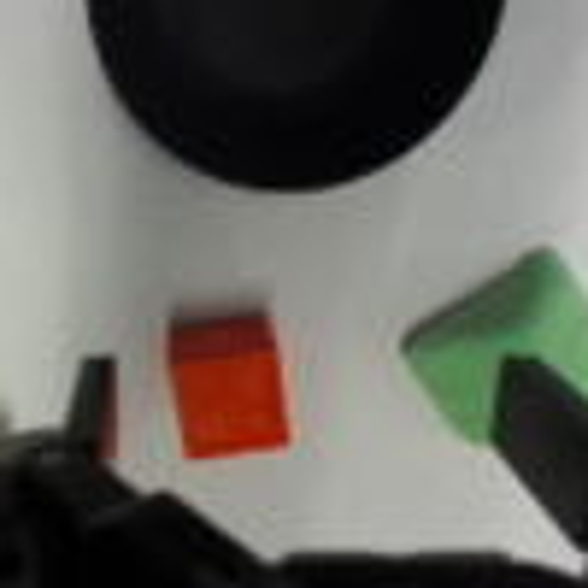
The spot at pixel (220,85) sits 364 millimeters from the camera.
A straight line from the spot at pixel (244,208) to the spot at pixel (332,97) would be 75 millimeters long.
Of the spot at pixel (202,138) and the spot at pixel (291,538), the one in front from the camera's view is the spot at pixel (202,138).
